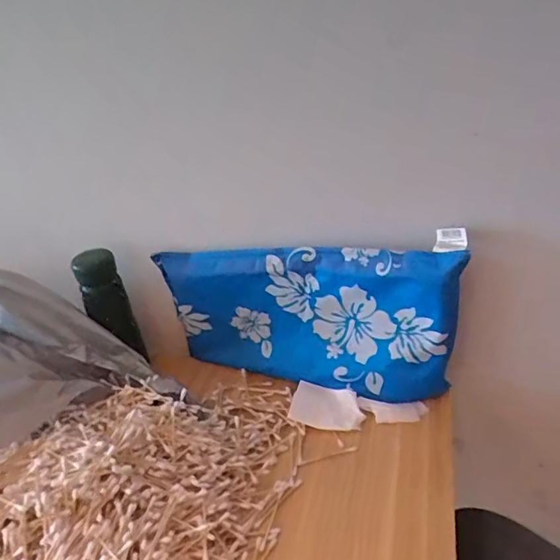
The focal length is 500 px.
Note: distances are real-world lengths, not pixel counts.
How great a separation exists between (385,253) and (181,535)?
339 mm

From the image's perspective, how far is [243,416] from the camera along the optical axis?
60.5 cm

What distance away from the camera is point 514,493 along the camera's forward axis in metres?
0.679

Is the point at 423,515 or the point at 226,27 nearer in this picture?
the point at 226,27

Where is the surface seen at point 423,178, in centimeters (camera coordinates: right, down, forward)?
(13.3, -9.4, 46.2)

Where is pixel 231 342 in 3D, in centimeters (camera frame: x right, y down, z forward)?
(-6.5, 8.4, 66.9)

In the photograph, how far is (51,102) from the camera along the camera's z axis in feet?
1.839

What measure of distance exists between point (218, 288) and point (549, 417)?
0.454 metres

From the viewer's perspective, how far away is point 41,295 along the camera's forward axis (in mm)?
631

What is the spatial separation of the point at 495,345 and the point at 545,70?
0.422 metres

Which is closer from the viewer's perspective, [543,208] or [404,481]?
[543,208]

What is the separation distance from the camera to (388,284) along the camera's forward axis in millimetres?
538

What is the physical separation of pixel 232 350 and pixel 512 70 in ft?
1.617

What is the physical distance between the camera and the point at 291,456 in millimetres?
553

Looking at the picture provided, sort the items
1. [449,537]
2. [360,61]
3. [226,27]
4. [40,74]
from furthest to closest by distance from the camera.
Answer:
1. [40,74]
2. [449,537]
3. [226,27]
4. [360,61]

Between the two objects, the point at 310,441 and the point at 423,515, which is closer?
the point at 423,515

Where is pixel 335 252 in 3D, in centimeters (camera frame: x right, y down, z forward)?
(6.3, -3.1, 56.4)

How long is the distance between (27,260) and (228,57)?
41.7 centimetres

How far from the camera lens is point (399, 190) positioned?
0.500 metres

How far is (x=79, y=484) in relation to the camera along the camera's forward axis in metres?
0.455

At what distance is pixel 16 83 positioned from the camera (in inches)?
21.72

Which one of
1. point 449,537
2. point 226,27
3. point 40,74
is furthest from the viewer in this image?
point 40,74

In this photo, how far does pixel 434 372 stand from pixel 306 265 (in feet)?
0.620
